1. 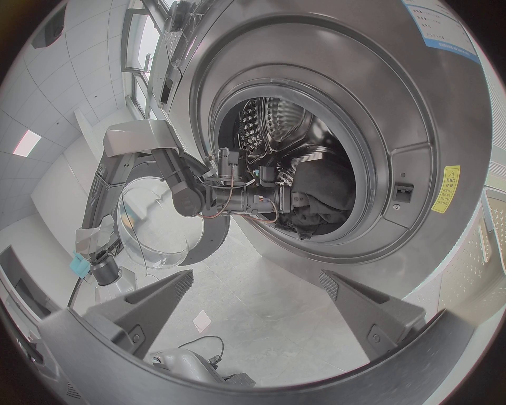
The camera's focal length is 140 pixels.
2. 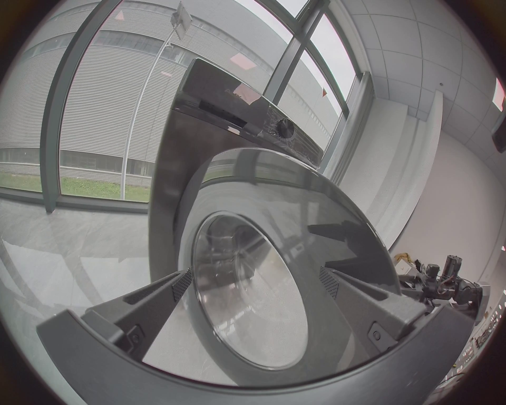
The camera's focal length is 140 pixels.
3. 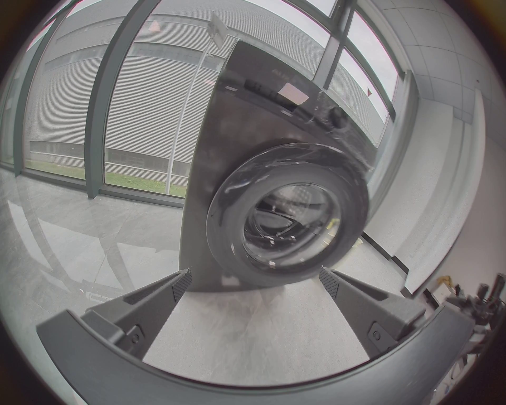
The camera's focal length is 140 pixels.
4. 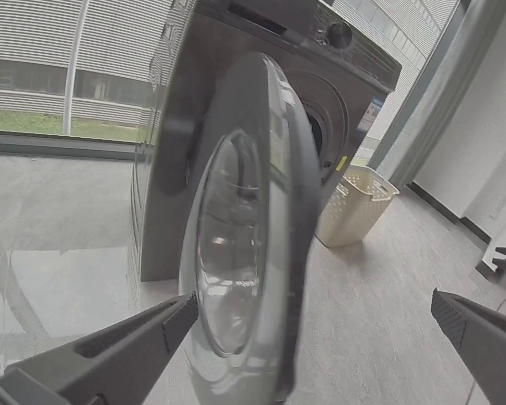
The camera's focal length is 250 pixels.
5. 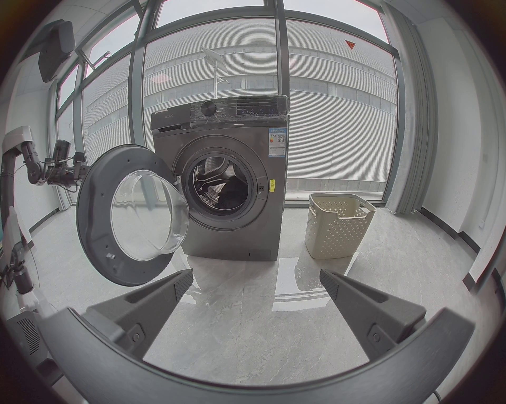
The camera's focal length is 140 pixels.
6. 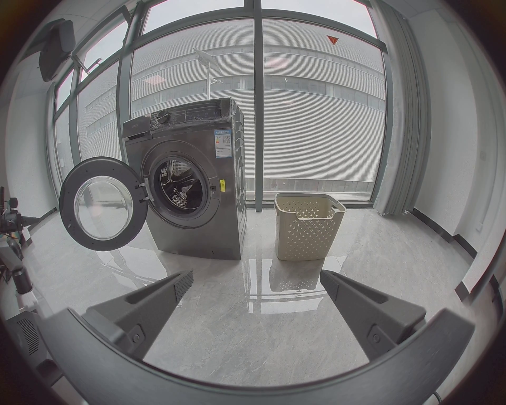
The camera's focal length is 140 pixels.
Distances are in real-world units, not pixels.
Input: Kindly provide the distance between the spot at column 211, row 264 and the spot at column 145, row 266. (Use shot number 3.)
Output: 38.3 centimetres
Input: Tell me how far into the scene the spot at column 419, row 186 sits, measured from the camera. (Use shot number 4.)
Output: 238.2 centimetres
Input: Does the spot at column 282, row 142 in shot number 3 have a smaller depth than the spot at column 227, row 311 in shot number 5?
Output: yes
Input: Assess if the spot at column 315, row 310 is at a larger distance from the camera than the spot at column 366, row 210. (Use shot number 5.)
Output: no
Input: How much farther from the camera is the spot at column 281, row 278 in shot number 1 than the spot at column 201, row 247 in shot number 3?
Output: 16.2 centimetres
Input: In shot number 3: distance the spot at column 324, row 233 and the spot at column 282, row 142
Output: 42.0 centimetres
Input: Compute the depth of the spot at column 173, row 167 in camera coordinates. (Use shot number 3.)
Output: 91.1 centimetres
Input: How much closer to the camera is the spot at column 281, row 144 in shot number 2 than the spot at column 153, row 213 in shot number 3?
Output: 45.0 centimetres
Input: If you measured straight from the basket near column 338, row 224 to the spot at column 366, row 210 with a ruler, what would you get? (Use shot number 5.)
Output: 30.8 centimetres
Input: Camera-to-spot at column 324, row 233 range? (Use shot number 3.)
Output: 51.9 centimetres
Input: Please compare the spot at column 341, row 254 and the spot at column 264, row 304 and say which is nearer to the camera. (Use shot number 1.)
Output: the spot at column 341, row 254
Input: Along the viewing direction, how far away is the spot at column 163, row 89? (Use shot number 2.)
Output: 61.0 centimetres
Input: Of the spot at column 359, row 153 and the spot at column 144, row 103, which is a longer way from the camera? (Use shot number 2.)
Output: the spot at column 359, row 153
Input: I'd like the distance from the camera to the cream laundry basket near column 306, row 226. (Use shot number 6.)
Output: 65.5 centimetres
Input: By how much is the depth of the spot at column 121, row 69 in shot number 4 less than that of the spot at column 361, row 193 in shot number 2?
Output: 105.7 centimetres
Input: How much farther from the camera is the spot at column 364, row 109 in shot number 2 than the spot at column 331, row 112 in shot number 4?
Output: 101.0 centimetres
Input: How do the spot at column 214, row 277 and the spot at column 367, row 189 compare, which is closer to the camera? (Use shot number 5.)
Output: the spot at column 214, row 277
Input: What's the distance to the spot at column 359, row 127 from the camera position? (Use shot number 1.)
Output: 9.7 centimetres
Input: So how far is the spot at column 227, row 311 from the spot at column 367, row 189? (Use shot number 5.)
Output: 181.2 centimetres
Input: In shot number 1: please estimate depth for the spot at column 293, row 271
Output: 50.3 centimetres
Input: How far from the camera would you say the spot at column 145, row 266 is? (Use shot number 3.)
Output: 50.7 centimetres
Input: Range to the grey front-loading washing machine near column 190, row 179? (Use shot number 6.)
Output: 65.1 centimetres
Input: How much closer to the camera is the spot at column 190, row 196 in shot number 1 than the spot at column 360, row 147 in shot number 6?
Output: 94.3 centimetres
